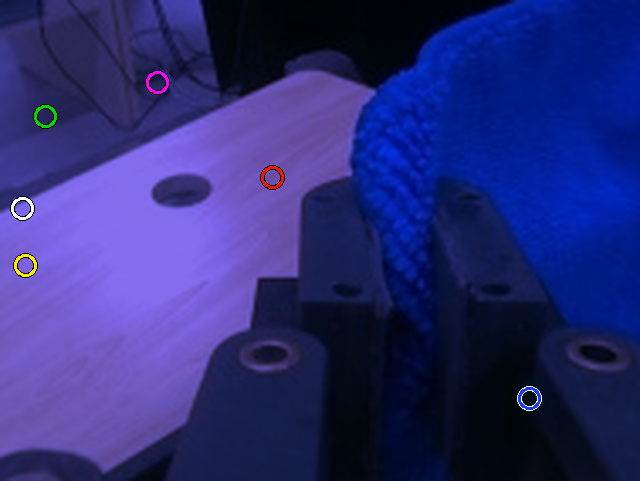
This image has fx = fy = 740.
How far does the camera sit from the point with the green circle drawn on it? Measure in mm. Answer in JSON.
{"estimate_mm": 1921}

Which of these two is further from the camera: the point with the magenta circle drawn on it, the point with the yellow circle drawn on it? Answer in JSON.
{"estimate": "point with the magenta circle drawn on it"}

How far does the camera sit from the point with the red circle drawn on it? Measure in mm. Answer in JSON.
{"estimate_mm": 624}

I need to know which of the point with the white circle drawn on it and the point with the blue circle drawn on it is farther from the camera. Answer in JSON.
{"estimate": "point with the white circle drawn on it"}

